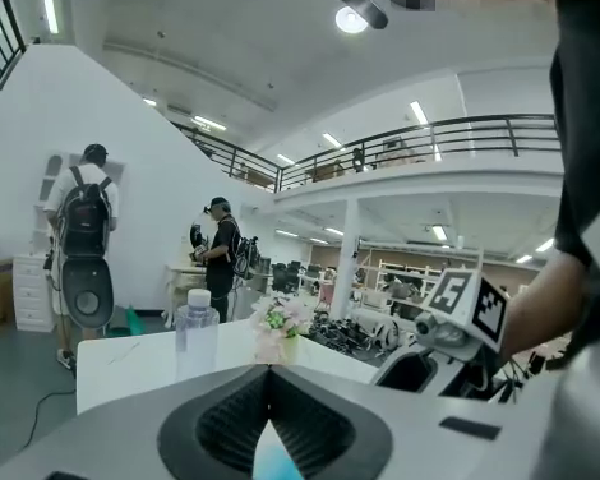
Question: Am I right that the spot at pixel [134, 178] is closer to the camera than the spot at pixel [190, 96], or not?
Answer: Yes

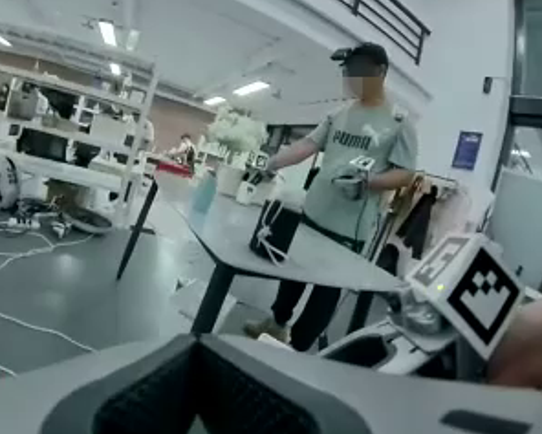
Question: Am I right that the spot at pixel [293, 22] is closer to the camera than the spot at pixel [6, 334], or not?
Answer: No

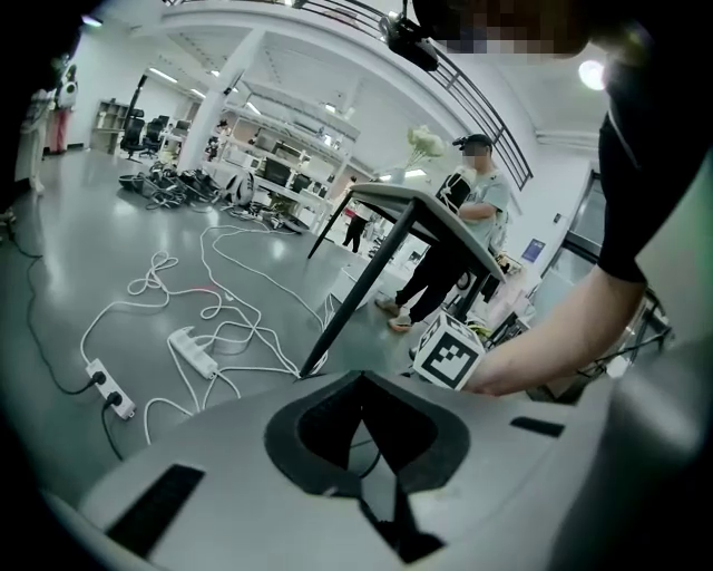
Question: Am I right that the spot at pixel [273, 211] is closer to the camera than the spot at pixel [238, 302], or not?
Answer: No

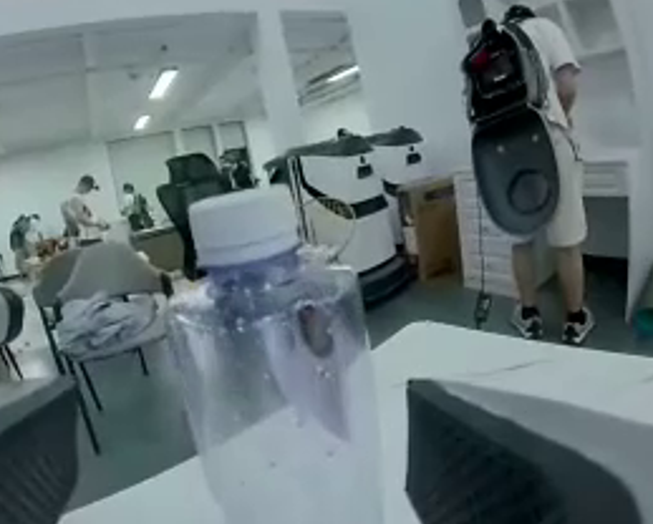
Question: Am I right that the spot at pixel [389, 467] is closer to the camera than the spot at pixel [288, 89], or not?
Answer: Yes

